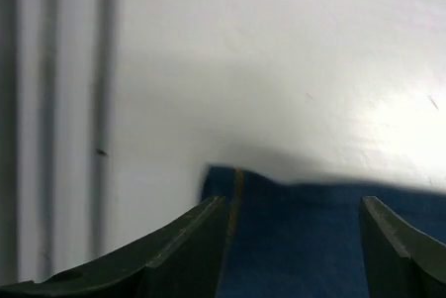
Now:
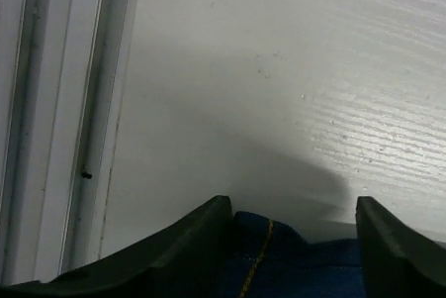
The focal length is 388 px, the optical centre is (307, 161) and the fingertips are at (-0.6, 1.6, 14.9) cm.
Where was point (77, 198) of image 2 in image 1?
[96, 170]
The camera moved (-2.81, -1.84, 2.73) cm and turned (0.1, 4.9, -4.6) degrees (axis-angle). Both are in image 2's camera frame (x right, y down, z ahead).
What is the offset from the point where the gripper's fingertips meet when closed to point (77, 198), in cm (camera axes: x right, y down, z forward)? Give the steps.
Same point in image 1: (96, 170)
Lens distortion: small
Without the rotation = (96, 170) rotated by (-0.1, -4.9, 4.6) degrees = (51, 152)
Disparity in y = 152 − 198 = -46 px
Pixels from centre = 152 − 161 = -9 px
Depth = (focal length × move down − pixels from centre × move ahead) / disparity = (388 × (-1.84) − (-9) × 2.73) / (-46) = (-713.92 − (-24.57)) / (-46) = -689.35 / (-46) = 15.0 cm
Right of the camera = (x − centre x) × depth / focal length = (77 − 307) × 15.0 / 388 = -8.9 cm
Down from the camera = (y − centre y) × depth / focal length = (198 − 161) × 15.0 / 388 = 1.4 cm
Offset = (right, down, depth) − fingertips = (-8.9, 1.4, 15.0) − (-0.6, 1.6, 14.9) = (-8.3, -0.2, 0.1) cm
If I closed now, would that point be between the fingertips? no
